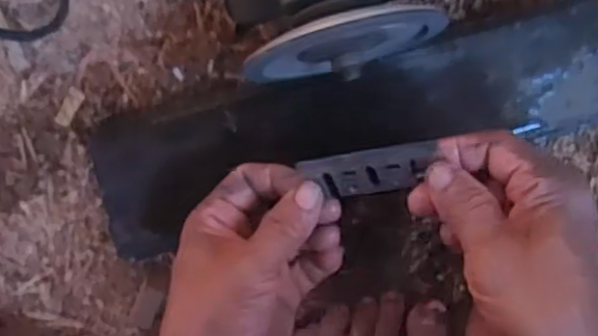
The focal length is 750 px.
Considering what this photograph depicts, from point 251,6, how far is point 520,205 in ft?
0.903

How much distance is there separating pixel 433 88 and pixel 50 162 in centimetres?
28.1

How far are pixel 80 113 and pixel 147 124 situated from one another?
0.065 m

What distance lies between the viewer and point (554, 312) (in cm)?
32.8

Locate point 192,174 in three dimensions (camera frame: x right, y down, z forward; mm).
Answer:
(-73, 5, 525)

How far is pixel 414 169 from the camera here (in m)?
0.407

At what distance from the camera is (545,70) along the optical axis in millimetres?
533

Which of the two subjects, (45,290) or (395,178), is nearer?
(395,178)

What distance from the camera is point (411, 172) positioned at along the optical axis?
0.407m

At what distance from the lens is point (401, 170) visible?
0.406 m

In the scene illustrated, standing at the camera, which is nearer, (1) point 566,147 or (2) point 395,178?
(2) point 395,178

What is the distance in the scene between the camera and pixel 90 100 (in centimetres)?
55.3

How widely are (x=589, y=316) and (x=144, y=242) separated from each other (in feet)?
1.005

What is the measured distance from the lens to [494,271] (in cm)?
34.5

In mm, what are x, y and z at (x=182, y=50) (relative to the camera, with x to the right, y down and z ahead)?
(-84, -86, 553)

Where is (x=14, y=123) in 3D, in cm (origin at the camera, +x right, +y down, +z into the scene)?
(-20.5, -3.2, 55.5)

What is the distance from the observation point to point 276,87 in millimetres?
526

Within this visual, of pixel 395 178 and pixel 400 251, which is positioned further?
pixel 400 251

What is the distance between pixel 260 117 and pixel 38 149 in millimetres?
164

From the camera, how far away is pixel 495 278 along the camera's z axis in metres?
0.345

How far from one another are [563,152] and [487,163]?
8.42 inches
